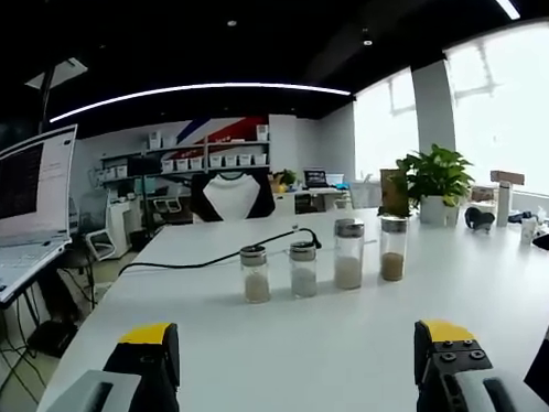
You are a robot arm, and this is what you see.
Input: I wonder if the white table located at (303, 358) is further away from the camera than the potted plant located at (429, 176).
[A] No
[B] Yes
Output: [A] No
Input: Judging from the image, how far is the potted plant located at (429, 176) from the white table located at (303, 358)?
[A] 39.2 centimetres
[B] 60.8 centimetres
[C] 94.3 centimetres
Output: [C] 94.3 centimetres
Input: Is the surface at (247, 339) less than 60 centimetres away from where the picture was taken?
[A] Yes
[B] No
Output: [A] Yes
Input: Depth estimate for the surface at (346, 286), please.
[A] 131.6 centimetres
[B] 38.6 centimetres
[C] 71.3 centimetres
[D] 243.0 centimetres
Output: [B] 38.6 centimetres
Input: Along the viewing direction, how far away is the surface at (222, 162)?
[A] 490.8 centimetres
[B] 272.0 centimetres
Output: [A] 490.8 centimetres
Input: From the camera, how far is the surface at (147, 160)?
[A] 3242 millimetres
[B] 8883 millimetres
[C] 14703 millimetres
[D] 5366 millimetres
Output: [A] 3242 millimetres
